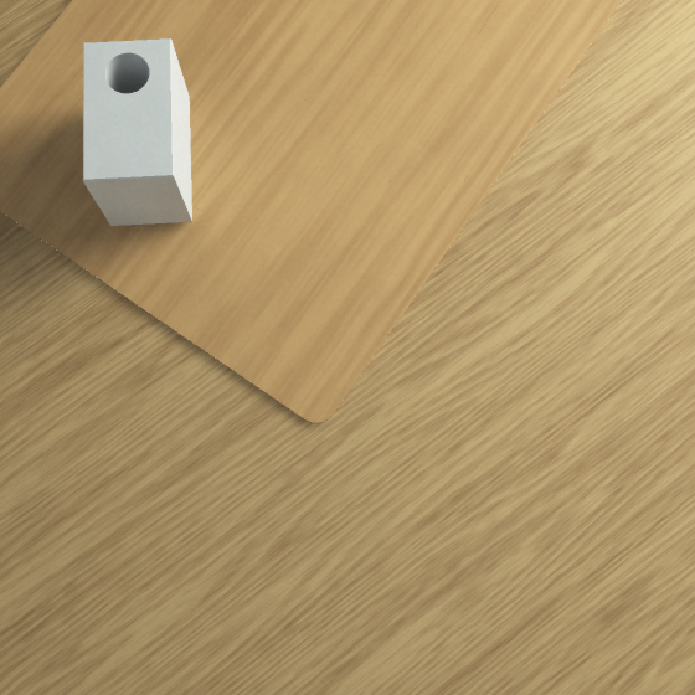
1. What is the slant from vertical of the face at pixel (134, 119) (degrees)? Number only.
90
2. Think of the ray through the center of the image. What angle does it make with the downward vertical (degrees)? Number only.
13
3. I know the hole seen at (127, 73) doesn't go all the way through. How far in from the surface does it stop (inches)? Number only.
1.2
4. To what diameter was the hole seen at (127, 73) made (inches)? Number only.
0.7
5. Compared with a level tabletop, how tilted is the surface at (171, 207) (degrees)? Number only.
90
